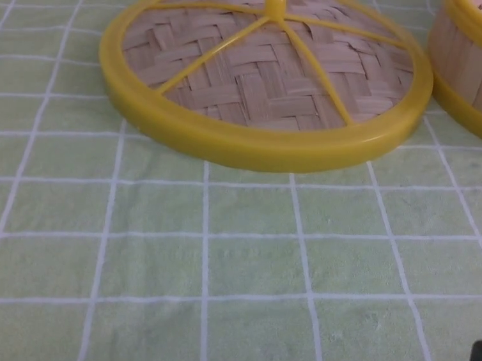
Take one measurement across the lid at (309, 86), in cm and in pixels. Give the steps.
Physical span ≈ 19.1 cm
Edges: (107, 86), (432, 86)
Span in the image = 432 − 107 = 325 px
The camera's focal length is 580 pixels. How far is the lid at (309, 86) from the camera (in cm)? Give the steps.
Depth = focal length × physical span ÷ span in the image = 580 × 19.1 ÷ 325 = 34.1 cm
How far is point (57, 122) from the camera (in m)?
0.320
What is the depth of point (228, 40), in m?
0.333
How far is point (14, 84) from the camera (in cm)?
34.0
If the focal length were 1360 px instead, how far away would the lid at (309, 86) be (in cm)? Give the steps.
Depth = focal length × physical span ÷ span in the image = 1360 × 19.1 ÷ 325 = 79.9 cm
